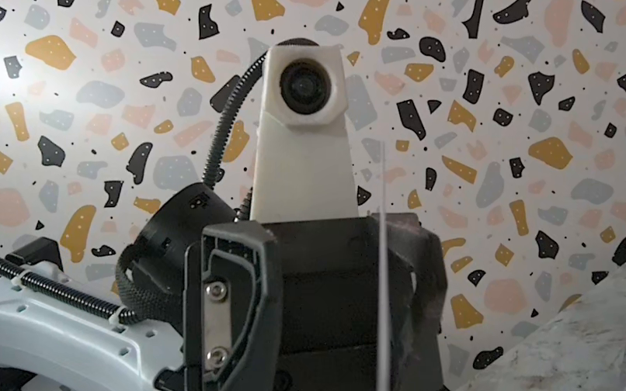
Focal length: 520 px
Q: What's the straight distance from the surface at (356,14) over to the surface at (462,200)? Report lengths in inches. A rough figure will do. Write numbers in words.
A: Eleven inches.
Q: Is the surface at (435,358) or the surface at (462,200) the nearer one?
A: The surface at (435,358).
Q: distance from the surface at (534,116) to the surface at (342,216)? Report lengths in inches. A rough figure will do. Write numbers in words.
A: Twenty-three inches.
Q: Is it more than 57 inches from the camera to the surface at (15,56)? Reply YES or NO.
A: NO.
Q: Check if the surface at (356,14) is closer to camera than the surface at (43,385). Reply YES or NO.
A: NO.
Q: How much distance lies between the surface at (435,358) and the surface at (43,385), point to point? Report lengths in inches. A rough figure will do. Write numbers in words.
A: Fifteen inches.
